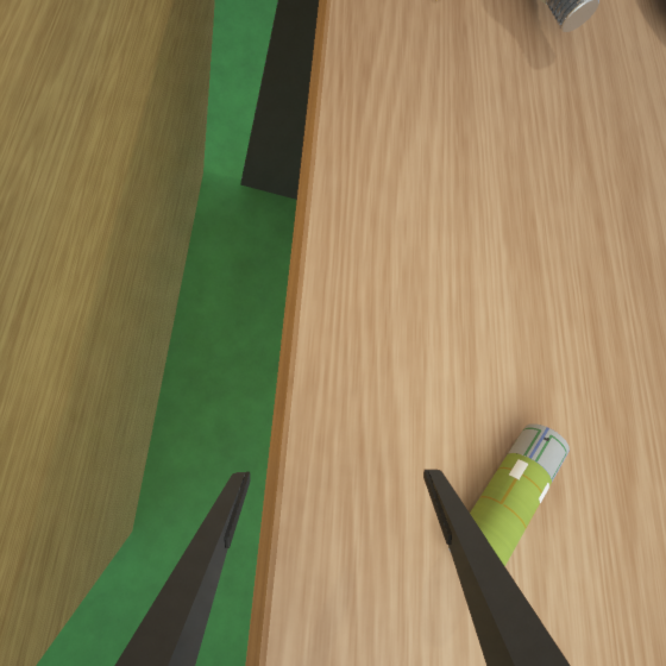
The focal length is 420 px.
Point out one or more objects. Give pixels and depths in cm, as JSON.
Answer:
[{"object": "battery", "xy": [519, 488], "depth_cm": 17.6}]

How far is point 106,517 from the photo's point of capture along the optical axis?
1.787 ft

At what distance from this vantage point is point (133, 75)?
31.7 centimetres

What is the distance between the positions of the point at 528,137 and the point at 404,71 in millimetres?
93

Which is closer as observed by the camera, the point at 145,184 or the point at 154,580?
the point at 145,184

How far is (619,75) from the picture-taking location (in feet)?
1.096

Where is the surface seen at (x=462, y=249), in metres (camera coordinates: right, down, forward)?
(0.071, -0.046, 0.229)

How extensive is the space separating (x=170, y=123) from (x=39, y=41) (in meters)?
0.385

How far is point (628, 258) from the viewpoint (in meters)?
0.274

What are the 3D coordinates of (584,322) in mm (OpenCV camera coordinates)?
(147, -6, 244)

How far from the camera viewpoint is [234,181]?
126.0 centimetres

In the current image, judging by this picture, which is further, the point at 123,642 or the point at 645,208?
the point at 123,642

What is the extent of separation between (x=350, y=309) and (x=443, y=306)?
52 mm

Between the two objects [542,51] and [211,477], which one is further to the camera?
[211,477]

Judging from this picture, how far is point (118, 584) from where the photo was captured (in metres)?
0.898

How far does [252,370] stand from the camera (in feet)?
3.675

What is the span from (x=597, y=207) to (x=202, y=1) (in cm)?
64.6

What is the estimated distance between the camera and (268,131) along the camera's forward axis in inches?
41.47
